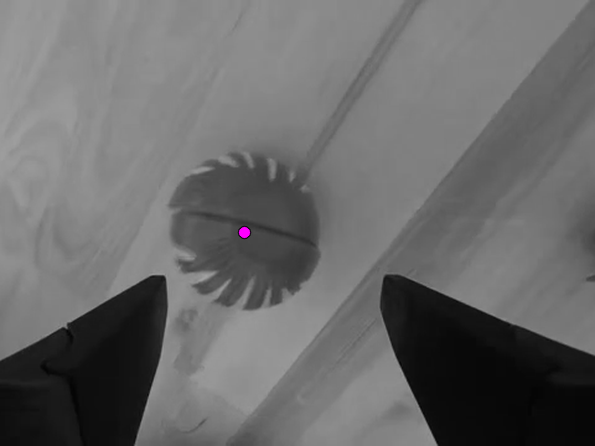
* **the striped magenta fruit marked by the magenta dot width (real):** 2.0 in
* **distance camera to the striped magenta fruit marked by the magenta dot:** 5.0 in
